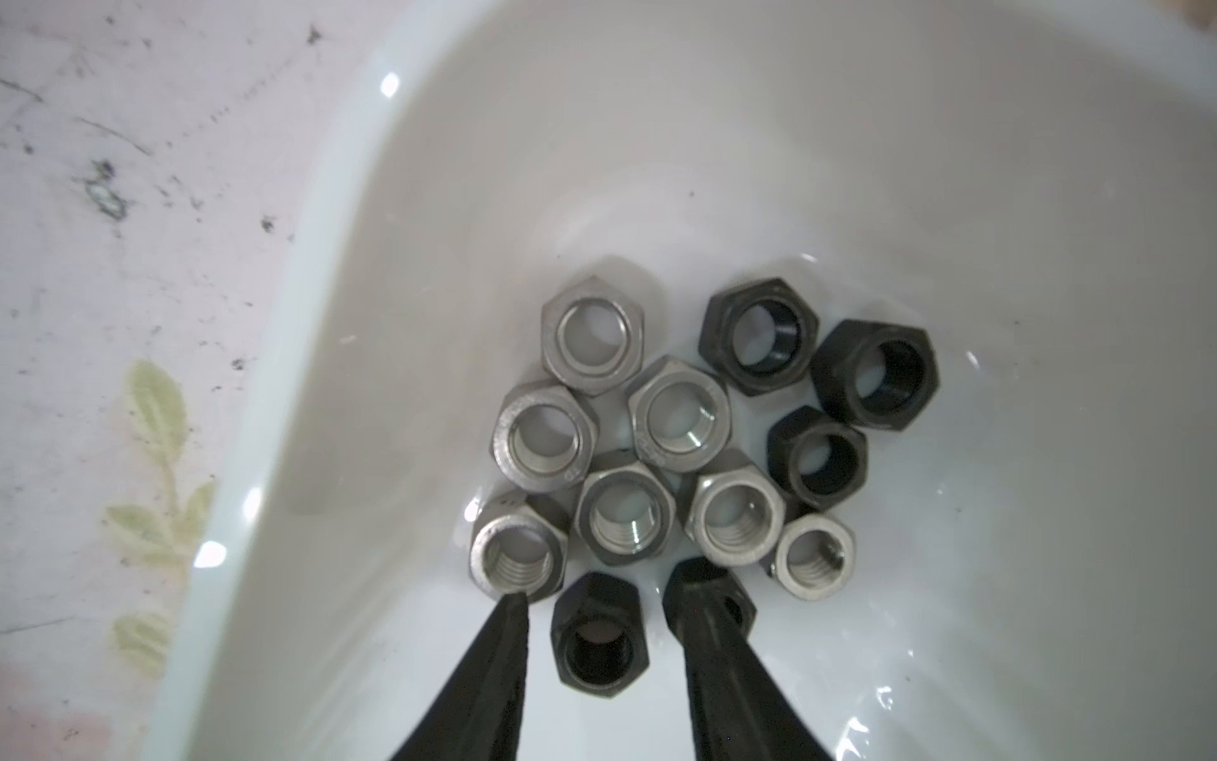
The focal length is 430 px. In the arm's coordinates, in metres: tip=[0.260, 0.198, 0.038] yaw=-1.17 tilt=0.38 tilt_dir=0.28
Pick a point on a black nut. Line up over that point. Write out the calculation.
Black nut: at (600, 635)
Going straight down, the gripper lands at: (601, 575)
Error right in the image ~ 0.001 m
Error up in the image ~ -0.017 m
Image right, in the arm's axes = (cos(yaw), sin(yaw)) = (cos(-1.17), sin(-1.17)) = (0.390, -0.921)
Image up, in the arm's axes = (-sin(yaw), cos(yaw)) = (0.921, 0.390)
Move = error right * image right + error up * image up = 0.001 * (0.390, -0.921) + (-0.017) * (0.921, 0.390) = (-0.015, -0.008) m
New position = tip + move = (0.260, 0.198) + (-0.015, -0.008) = (0.245, 0.190) m
Distance to move = sqrt((-0.015)**2 + (-0.008)**2) = 0.017 m
Lined up before moving (within 0.02 m)? 0.017 < 0.02, so yes
